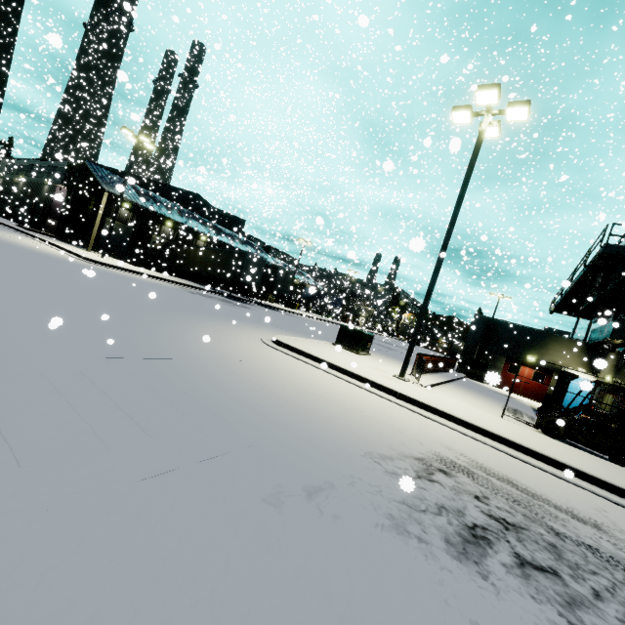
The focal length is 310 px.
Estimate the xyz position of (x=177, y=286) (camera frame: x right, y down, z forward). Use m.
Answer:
(-10.21, -1.95, 23.59)

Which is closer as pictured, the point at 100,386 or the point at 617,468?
the point at 100,386

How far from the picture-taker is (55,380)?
3.77m

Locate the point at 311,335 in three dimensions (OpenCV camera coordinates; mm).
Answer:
(-90, 1415, 19266)

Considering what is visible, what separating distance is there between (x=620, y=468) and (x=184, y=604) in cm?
1089

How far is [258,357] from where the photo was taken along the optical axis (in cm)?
849

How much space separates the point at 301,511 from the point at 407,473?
2094 mm

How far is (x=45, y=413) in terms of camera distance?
121 inches

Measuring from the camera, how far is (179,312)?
1177 centimetres

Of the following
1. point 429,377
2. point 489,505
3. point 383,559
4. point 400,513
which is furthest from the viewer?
point 429,377

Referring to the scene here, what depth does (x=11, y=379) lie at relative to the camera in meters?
3.51

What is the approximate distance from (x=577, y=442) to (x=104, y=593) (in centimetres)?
1227

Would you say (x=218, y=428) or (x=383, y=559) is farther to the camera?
(x=218, y=428)

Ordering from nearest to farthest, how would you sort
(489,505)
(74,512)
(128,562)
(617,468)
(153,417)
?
(128,562)
(74,512)
(153,417)
(489,505)
(617,468)

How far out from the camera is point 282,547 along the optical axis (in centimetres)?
238

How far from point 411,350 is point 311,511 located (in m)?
8.99

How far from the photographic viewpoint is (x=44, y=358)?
167 inches

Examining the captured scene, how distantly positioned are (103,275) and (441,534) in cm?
1760

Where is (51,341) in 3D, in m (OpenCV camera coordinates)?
(-4.17, 0.46, 4.98)

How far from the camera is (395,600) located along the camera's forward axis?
7.30 feet

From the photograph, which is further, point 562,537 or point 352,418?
point 352,418

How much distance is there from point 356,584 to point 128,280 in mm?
18400

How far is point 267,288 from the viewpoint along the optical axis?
1287 inches
